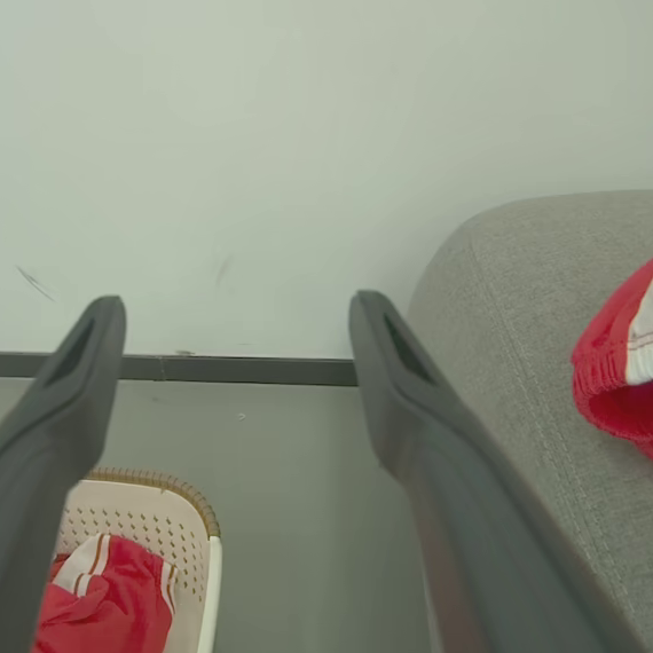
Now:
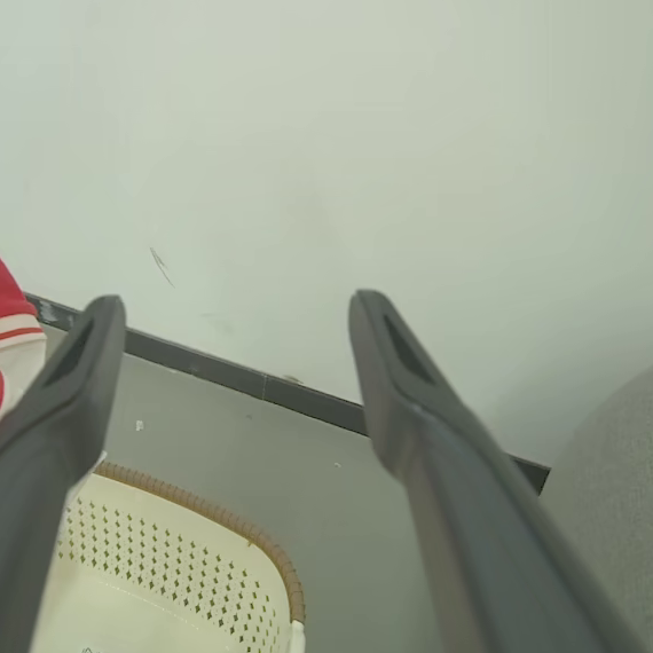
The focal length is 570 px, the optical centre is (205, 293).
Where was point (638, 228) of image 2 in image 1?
[408, 138]
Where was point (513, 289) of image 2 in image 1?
[333, 216]
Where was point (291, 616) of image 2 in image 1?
[208, 533]
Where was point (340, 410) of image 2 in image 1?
[237, 368]
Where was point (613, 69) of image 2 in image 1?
[347, 14]
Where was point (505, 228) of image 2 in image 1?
[310, 166]
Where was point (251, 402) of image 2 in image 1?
[154, 384]
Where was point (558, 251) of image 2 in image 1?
[356, 174]
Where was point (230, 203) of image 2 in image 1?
[79, 204]
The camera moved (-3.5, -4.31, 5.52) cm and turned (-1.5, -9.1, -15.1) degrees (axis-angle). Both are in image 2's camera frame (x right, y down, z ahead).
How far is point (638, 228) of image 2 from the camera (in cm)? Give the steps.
In image 1: (408, 138)
Lens distortion: too large to triangulate
Depth ~ 44.8 cm
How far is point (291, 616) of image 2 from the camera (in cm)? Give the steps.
In image 1: (208, 533)
Lens distortion: small
With the camera's turn undone = (208, 533) rotated by (1.5, 9.1, 15.1) degrees = (237, 521)
Parallax in y = 521 - 616 = -95 px
Pixels from centre = 521 - 293 = 228 px
Depth = (focal length * move down - pixels from centre * move ahead) / parallax = (570 * (-4.31) - 228 * 5.52) / (-95) = (-2456.7 - 1258.56) / (-95) = -3715.26 / (-95) = 39.1 cm
